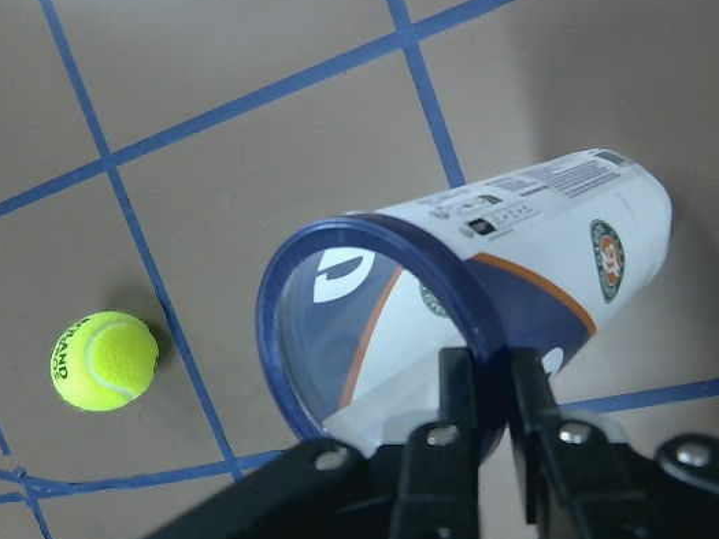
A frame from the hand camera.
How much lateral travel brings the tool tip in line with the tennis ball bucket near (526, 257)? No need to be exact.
Should be 0.01 metres right.
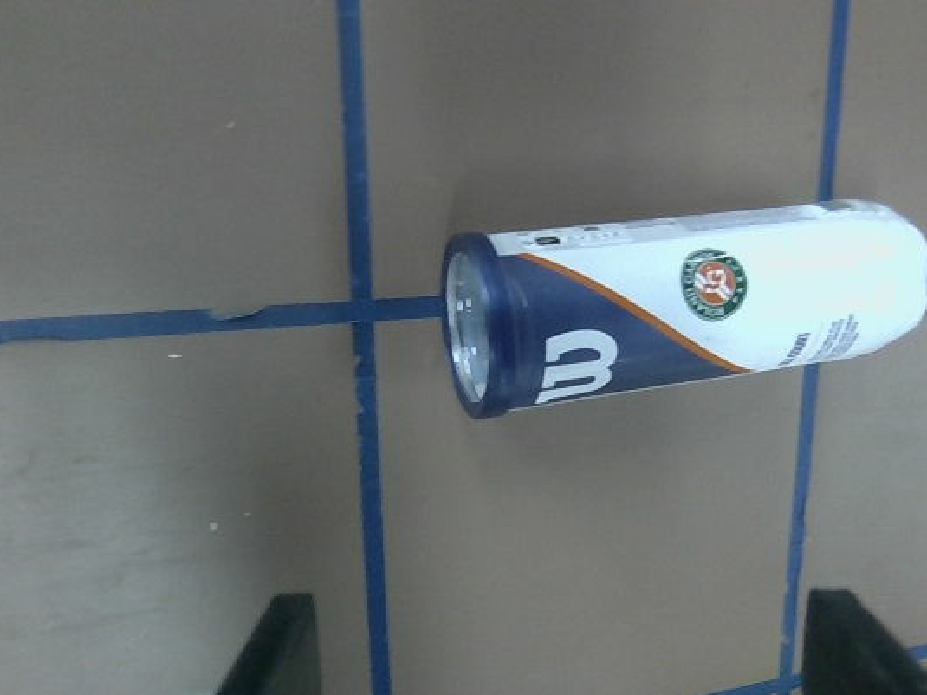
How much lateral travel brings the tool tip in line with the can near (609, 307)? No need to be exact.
Should be 0.03 metres right.
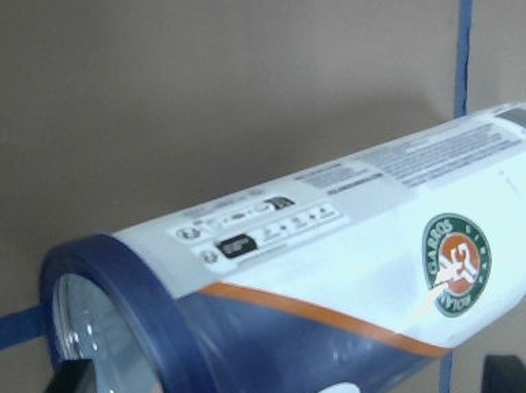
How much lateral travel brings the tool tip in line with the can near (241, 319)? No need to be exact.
Should be 0.01 metres left.
